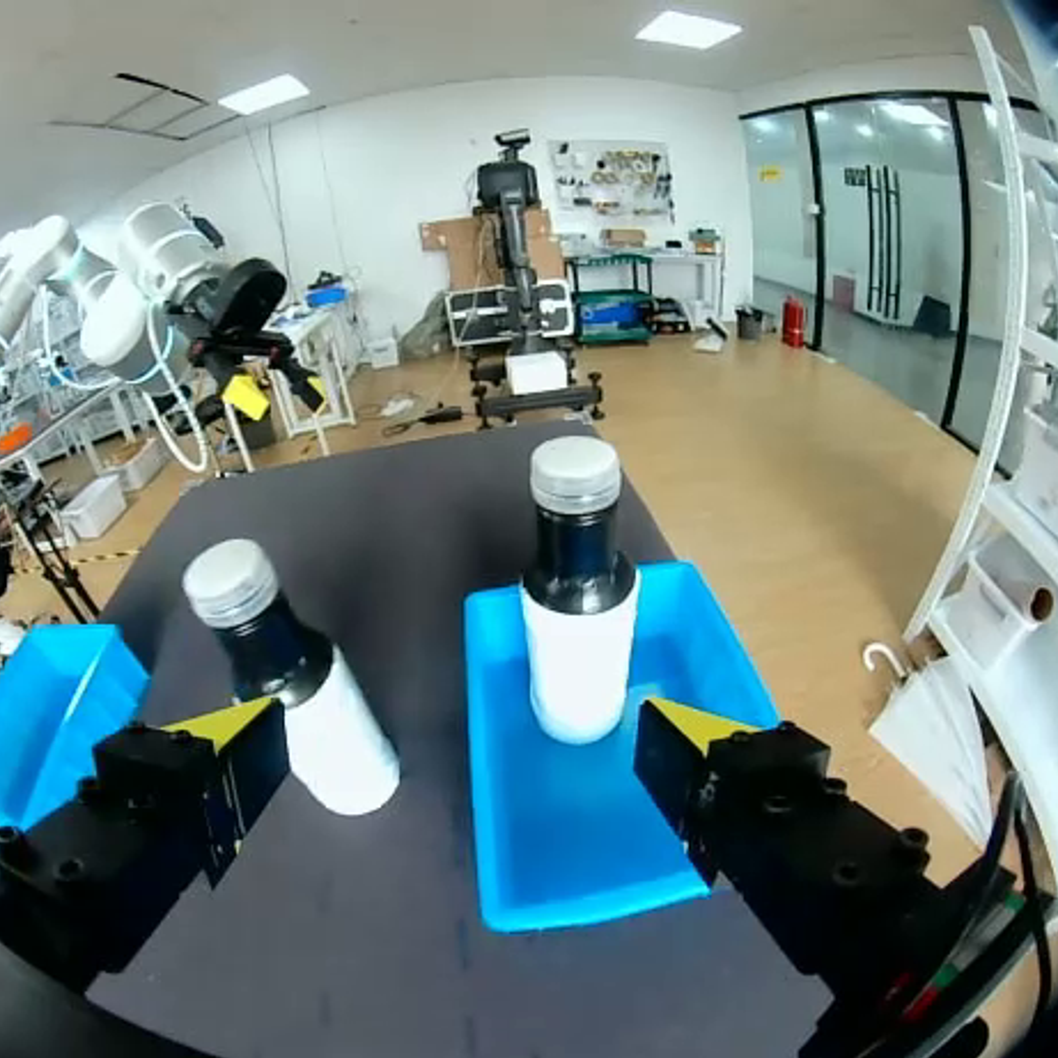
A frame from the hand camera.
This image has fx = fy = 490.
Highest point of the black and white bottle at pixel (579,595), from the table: 20 cm
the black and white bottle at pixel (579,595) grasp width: 6 cm
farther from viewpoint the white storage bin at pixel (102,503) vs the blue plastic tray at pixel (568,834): the white storage bin
